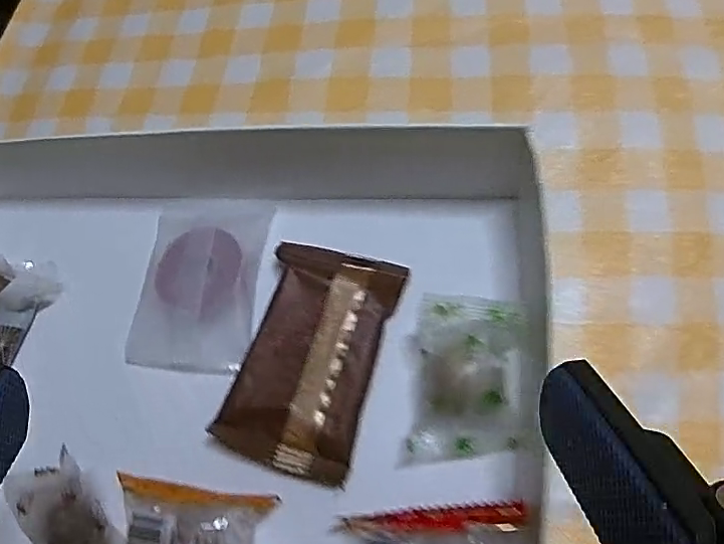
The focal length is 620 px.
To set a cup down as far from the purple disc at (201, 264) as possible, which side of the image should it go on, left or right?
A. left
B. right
B
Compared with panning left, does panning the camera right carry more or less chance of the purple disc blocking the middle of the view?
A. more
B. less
B
